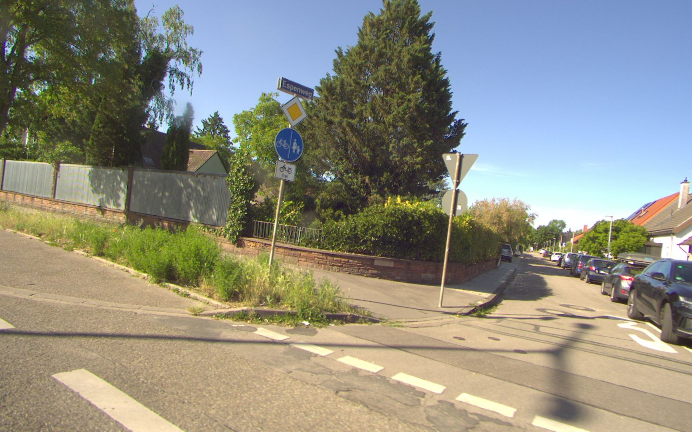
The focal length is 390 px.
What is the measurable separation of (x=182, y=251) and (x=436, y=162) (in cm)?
2023

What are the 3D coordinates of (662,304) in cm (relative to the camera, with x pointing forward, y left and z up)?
(808, -664, -178)

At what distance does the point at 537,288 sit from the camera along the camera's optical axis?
16404 millimetres

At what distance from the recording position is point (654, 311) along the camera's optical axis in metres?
8.61

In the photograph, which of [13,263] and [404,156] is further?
[404,156]

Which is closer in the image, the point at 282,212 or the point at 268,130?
the point at 282,212

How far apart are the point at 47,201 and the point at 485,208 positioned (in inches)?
1443

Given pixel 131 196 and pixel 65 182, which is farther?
pixel 65 182

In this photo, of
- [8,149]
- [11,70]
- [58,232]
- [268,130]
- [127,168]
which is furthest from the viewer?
[268,130]

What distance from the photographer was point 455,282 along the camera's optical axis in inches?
473

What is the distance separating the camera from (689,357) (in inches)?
266

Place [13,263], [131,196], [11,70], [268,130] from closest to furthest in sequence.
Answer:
1. [13,263]
2. [11,70]
3. [131,196]
4. [268,130]

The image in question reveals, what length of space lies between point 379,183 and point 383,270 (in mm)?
16127

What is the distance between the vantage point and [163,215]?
13.9 meters

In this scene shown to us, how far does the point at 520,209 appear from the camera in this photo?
1553 inches

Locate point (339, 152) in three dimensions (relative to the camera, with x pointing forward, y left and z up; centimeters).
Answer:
(2580, 44, 399)

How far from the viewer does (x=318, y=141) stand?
94.0ft

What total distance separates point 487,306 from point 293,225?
5581 millimetres

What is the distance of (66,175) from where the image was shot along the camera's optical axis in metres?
18.0

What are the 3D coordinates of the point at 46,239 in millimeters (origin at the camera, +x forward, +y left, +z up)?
(9881, 7376, -567)

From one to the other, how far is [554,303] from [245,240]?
961cm

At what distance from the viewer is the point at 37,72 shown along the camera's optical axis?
43.1 ft

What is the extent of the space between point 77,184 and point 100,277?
12.9 metres
